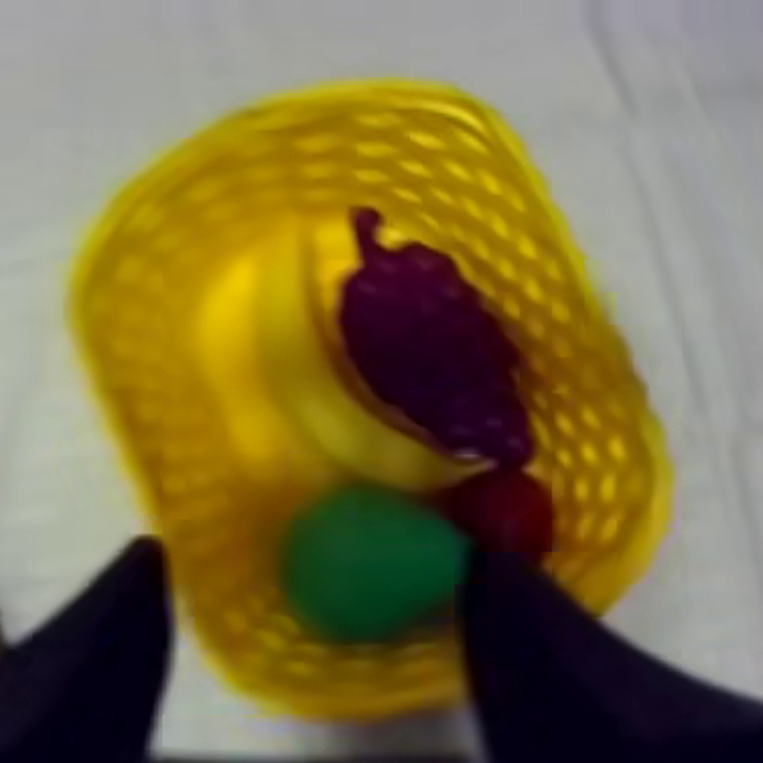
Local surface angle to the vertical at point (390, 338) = 75°
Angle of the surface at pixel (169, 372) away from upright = 13°
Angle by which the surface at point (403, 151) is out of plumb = 18°
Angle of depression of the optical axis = 83°
